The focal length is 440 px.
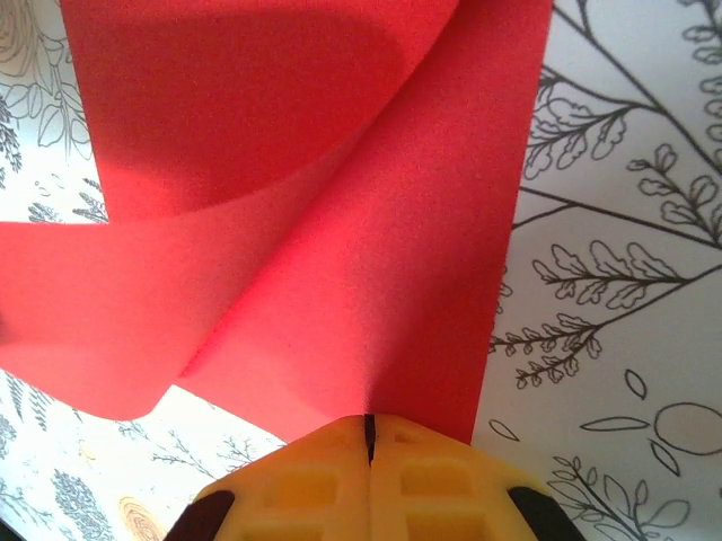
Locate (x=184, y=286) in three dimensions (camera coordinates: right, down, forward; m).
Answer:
(-0.038, 0.004, 0.093)

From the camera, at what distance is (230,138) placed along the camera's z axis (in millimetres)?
83

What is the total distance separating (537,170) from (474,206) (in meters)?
0.010

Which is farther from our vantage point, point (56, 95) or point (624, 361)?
point (56, 95)

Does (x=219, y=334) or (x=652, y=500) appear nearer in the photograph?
(x=652, y=500)

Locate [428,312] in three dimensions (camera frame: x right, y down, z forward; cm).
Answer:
(1.1, 0.7, 7.6)

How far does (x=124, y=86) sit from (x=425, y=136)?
0.069 m

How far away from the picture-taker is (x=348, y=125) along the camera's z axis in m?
0.070

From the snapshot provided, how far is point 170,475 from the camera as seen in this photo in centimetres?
15.3

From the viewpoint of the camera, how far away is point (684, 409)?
0.204 feet

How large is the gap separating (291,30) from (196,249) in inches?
1.78

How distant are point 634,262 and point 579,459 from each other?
0.036 meters

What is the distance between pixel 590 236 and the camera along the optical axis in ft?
0.199

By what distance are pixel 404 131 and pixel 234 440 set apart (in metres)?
0.100

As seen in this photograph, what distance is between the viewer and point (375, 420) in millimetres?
86

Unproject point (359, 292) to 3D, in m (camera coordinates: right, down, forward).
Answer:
(-0.001, 0.004, 0.081)

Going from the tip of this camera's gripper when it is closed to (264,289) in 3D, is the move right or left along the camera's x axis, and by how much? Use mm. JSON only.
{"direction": "left", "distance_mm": 22}

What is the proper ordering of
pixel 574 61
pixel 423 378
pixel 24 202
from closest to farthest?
1. pixel 574 61
2. pixel 423 378
3. pixel 24 202

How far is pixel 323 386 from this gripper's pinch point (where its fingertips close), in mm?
15

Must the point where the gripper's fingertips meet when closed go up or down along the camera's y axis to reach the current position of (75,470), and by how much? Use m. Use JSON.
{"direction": "down", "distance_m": 0.057}

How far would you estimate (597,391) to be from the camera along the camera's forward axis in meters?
0.068

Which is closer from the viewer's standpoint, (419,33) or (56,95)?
(419,33)

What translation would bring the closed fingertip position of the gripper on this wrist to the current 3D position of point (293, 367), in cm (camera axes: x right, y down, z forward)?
(-1.7, -1.4, 0.3)

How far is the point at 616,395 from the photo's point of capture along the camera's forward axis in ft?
0.218

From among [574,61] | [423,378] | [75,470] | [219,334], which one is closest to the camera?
[574,61]

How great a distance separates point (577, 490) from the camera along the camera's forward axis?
7.6cm

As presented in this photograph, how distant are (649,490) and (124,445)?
16.8cm
